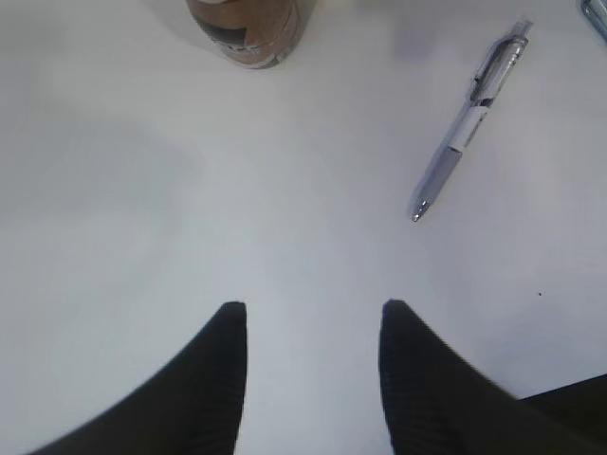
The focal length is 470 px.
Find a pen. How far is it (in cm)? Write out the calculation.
Pixel: (491, 76)
Endpoints: (415, 208), (524, 21)
Size in the image = √((524 − 415)² + (208 − 21)²) = 216 px
Physical size ≈ 14.2 cm
Distance from the camera = focal length × physical size ÷ size in the image = 470 × 14.2 ÷ 216 = 30.9 cm
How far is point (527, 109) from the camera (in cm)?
31.8
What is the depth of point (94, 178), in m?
0.345
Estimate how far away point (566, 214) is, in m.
0.322
